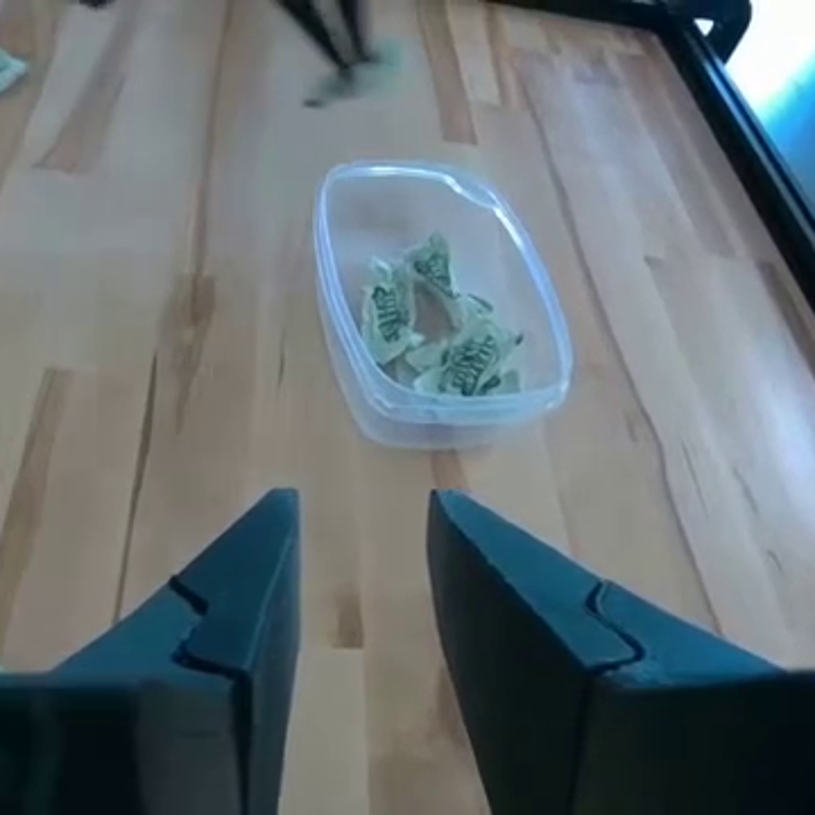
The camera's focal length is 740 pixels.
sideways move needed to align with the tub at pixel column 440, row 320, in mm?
right by 51 mm
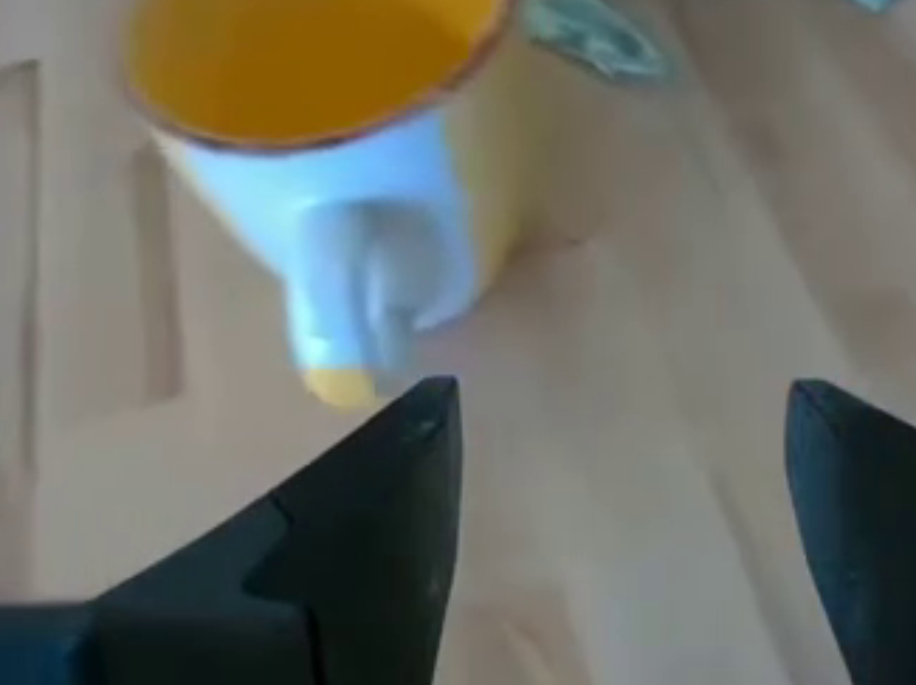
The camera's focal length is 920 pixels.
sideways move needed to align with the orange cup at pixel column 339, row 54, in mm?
left by 64 mm
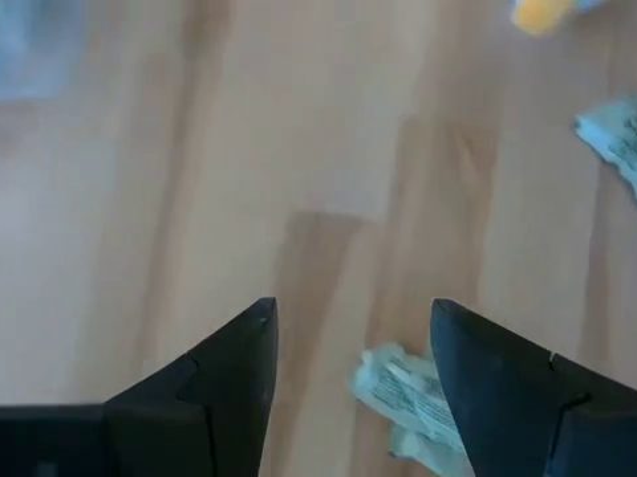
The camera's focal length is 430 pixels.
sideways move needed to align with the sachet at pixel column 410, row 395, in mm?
right by 29 mm
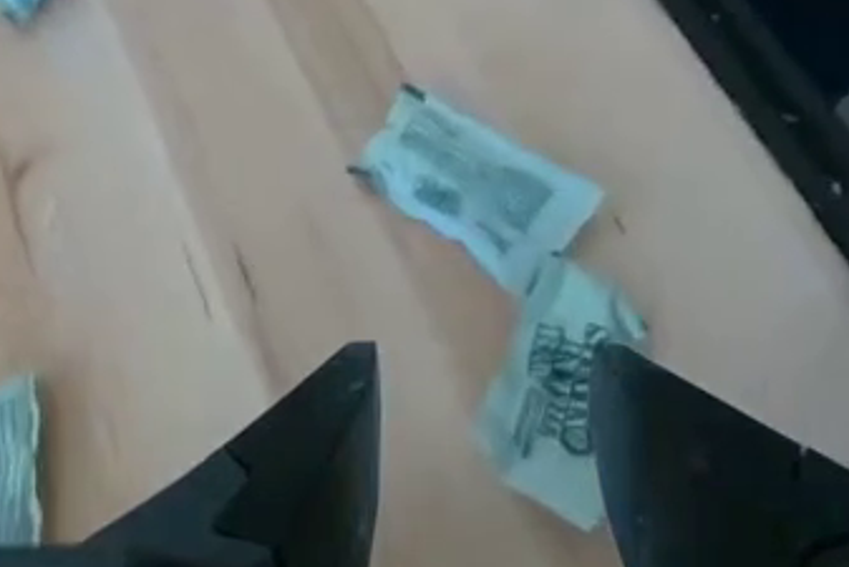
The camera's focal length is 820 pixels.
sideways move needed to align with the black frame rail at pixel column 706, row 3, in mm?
right by 70 mm
